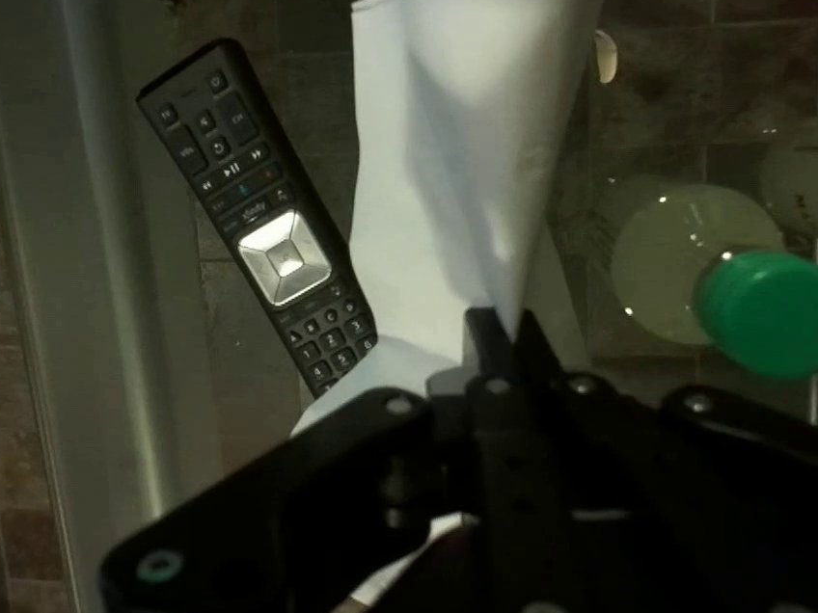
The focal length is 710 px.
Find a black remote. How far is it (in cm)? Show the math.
Location: (205, 107)
Opposite edges: (225, 242), (314, 189)
Size in pixels = √((314 − 225)² + (242 − 189)²) = 104 px
True size ≈ 4.5 cm
Depth = focal length × true size / size in pixels = 710 × 4.5 / 104 = 30.7 cm
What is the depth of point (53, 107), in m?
0.36
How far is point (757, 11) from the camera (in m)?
0.30
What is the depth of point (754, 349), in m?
0.16
